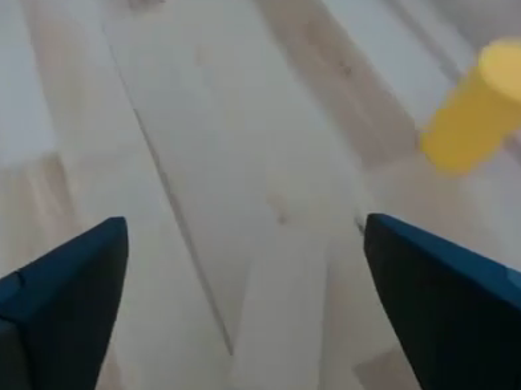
Query: What left-right shift would put the TCP in line with the yellow cylinder?
Result: right: 10.0 cm
Query: Compute the distance along the gripper's forward axis from the finger tips to the yellow cylinder.
Result: about 6.8 cm
Query: gripper cam: up or down to line up with the yellow cylinder?
Result: up
